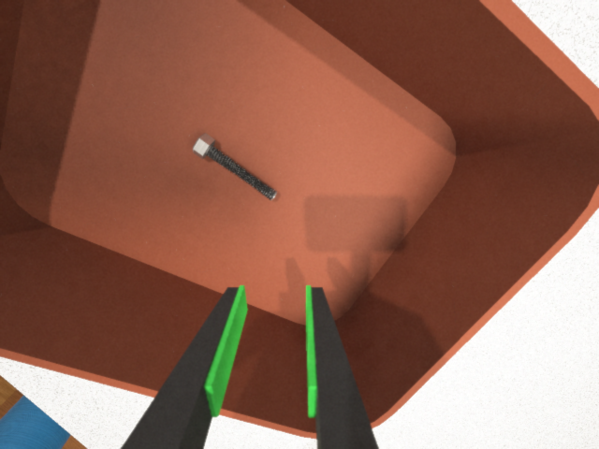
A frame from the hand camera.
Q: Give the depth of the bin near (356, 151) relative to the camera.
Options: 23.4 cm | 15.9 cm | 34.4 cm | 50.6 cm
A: 15.9 cm
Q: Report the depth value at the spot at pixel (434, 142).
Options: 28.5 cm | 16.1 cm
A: 16.1 cm
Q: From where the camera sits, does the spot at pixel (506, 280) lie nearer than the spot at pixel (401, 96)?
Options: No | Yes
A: Yes
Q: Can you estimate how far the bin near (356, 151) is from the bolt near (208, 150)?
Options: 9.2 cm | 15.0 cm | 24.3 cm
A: 9.2 cm
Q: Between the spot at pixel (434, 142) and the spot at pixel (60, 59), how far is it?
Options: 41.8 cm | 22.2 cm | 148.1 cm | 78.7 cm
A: 22.2 cm
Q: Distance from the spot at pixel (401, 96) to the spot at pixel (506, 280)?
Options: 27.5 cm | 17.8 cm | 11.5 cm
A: 11.5 cm
